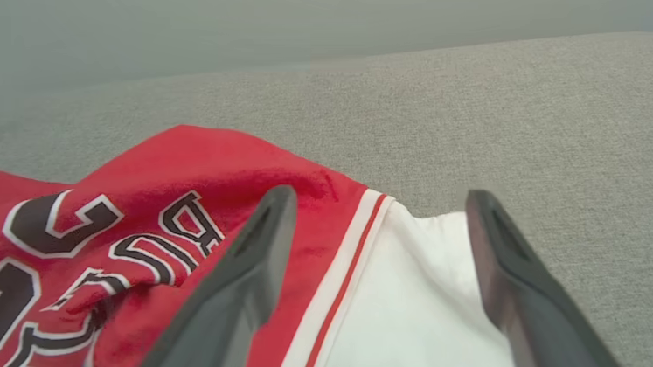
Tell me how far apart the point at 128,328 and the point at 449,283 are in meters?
0.14

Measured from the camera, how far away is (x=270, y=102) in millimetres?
370

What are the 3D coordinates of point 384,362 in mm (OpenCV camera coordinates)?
(26, 79, 193)

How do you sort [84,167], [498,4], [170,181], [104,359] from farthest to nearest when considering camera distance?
[498,4] → [84,167] → [170,181] → [104,359]

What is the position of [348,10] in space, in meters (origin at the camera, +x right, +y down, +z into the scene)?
(0.031, -0.246, 0.596)

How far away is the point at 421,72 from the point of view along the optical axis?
0.38 m

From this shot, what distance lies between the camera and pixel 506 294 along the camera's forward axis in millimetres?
79

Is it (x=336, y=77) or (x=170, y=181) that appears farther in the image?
(x=336, y=77)

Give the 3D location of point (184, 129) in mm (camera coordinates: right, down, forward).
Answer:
(-92, -36, 288)

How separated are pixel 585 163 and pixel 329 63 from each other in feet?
0.86

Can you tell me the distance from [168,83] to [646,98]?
426 millimetres

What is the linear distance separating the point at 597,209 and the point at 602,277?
4.6 cm

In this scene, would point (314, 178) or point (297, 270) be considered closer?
point (297, 270)

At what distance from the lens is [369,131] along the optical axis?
0.32m

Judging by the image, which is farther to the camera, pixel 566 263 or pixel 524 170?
pixel 524 170

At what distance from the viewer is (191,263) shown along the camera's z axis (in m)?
0.22

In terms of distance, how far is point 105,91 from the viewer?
1.455 feet

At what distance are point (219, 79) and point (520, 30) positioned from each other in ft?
1.42

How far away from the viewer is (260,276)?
0.271 feet

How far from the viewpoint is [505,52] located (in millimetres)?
397

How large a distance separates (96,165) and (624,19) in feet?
2.22

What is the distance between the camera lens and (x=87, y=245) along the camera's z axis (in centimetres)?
21.7

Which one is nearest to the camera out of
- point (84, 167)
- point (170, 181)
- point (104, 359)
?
point (104, 359)
